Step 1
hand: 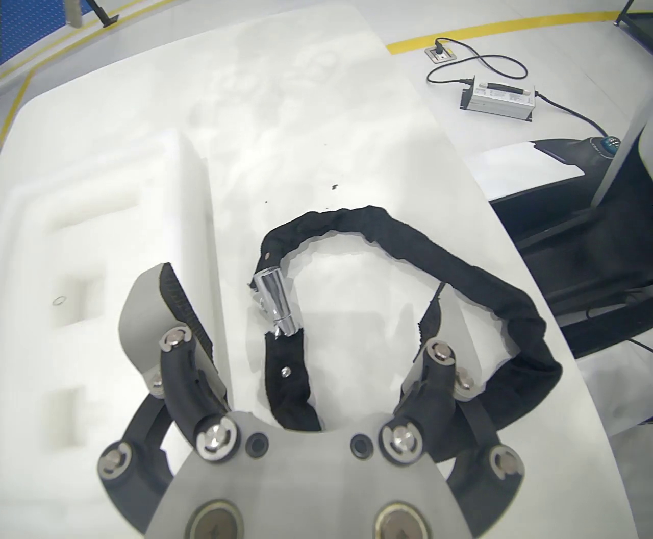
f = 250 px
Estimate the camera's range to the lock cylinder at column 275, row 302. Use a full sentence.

The distance between the lens and the lock cylinder at column 275, row 302 is 7 inches.

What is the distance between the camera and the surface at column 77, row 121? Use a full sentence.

As far as I can tell, the surface at column 77, row 121 is 13 inches from the camera.

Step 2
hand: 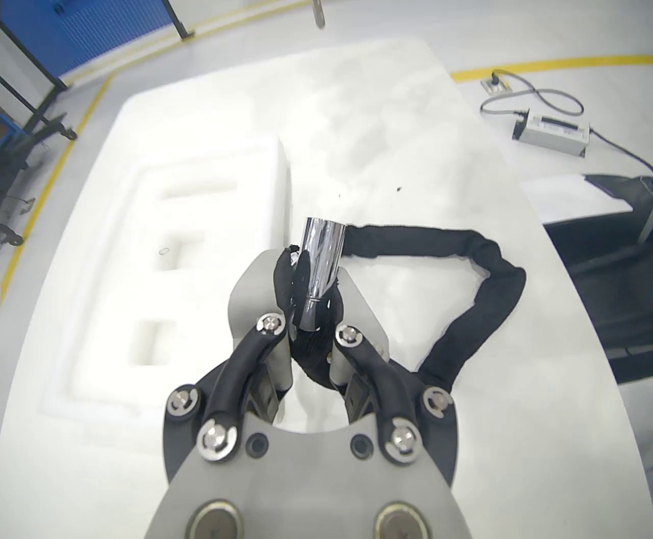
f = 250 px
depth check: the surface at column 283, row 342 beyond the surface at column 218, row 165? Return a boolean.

false

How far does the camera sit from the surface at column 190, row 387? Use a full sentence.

The surface at column 190, row 387 is at a depth of 3 inches.

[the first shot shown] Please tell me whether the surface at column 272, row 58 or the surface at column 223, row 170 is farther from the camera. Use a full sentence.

Checking the surface at column 272, row 58 against the surface at column 223, row 170, the farther from the camera turns out to be the surface at column 272, row 58.

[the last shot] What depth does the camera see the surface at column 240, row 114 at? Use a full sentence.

The depth of the surface at column 240, row 114 is 15 inches.

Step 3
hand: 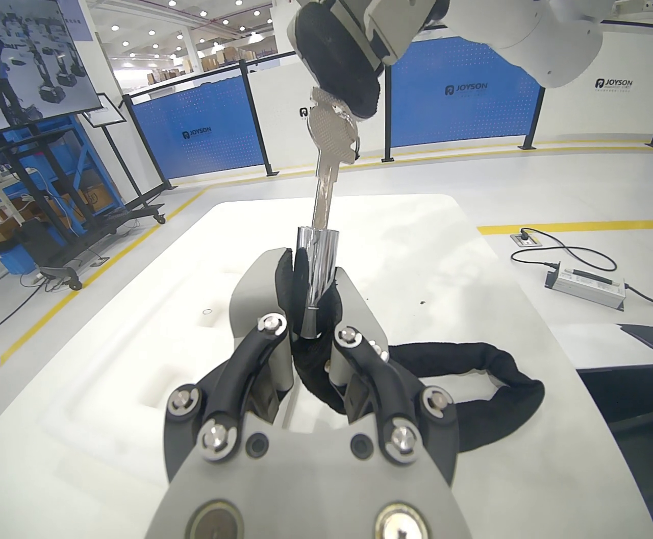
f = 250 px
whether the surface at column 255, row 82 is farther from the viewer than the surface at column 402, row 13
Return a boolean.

true

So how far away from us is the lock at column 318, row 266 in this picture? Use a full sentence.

The z-distance from the camera to the lock at column 318, row 266 is 5 inches.

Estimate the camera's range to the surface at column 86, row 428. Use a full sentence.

The range from the camera to the surface at column 86, row 428 is 7 inches.

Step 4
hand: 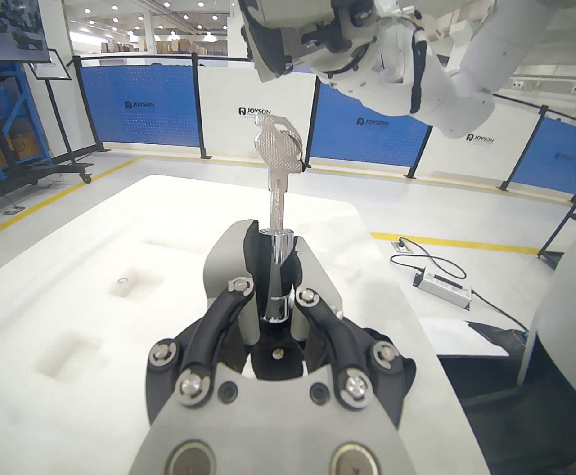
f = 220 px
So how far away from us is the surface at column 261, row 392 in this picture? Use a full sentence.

The surface at column 261, row 392 appears at a camera distance of 2 inches.

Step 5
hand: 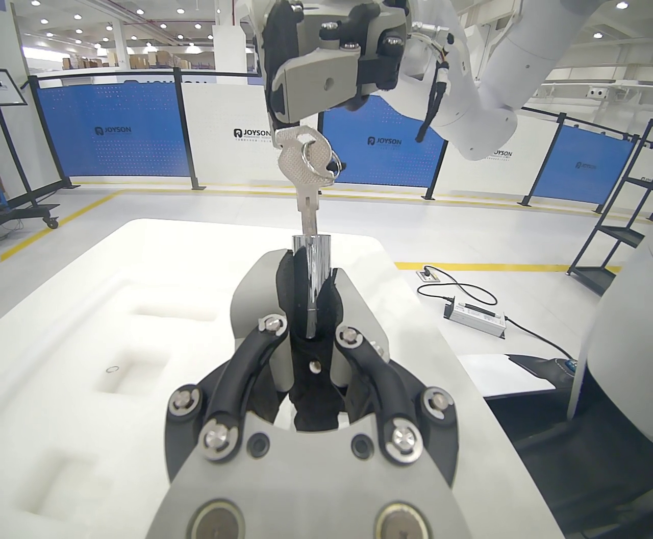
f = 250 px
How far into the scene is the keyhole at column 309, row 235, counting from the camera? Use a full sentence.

The depth of the keyhole at column 309, row 235 is 5 inches.

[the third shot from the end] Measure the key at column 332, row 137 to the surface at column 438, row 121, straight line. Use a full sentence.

From the key at column 332, row 137 to the surface at column 438, row 121 it is 121 inches.

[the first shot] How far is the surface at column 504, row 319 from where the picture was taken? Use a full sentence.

The surface at column 504, row 319 appears at a camera distance of 7 inches.

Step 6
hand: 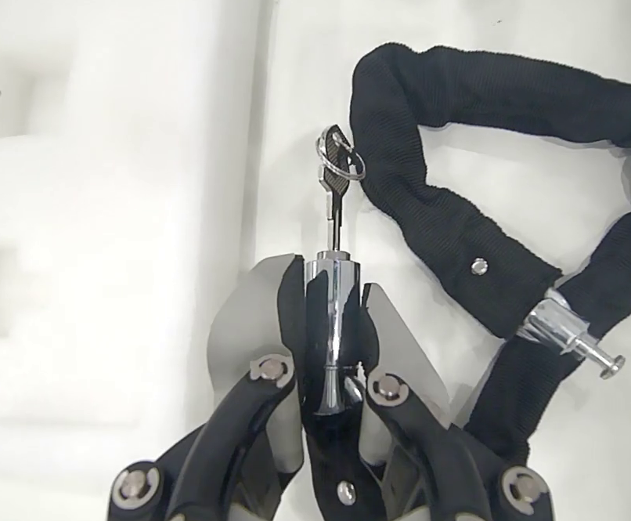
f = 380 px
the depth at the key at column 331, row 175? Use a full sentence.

The key at column 331, row 175 sits 5 inches from the camera.

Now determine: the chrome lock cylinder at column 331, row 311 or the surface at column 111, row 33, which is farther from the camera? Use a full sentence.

Comparing the surface at column 111, row 33 and the chrome lock cylinder at column 331, row 311, the more distant object is the surface at column 111, row 33.

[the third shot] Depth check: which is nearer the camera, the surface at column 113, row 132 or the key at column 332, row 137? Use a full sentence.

Between the key at column 332, row 137 and the surface at column 113, row 132, the nearer to the camera turns out to be the key at column 332, row 137.

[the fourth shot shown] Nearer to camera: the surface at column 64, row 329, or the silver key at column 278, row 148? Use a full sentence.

Depth-wise, of the surface at column 64, row 329 and the silver key at column 278, row 148, the nearer is the silver key at column 278, row 148.

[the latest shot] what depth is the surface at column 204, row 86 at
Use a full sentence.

The z-distance from the camera to the surface at column 204, row 86 is 6 inches.

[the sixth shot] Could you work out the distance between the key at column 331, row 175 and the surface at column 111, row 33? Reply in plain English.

Straight-line distance, the key at column 331, row 175 to the surface at column 111, row 33: 5 inches.

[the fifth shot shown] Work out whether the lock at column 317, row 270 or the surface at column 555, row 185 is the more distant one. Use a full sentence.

Of the two, the lock at column 317, row 270 and the surface at column 555, row 185, the farther is the surface at column 555, row 185.

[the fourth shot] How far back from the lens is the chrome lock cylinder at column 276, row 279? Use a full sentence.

The distance between the lens and the chrome lock cylinder at column 276, row 279 is 5 inches.

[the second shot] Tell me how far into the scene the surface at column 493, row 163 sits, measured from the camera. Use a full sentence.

From the lens, the surface at column 493, row 163 is about 11 inches away.

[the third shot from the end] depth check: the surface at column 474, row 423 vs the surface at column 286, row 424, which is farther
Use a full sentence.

Depth comparison of the surface at column 474, row 423 and the surface at column 286, row 424: the farther is the surface at column 474, row 423.

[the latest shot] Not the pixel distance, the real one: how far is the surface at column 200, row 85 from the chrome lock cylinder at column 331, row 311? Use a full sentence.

Taking depth into account, the surface at column 200, row 85 and the chrome lock cylinder at column 331, row 311 are 4 inches apart.

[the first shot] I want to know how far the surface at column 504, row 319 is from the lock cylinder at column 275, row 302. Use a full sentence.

From the surface at column 504, row 319 to the lock cylinder at column 275, row 302 it is 6 inches.

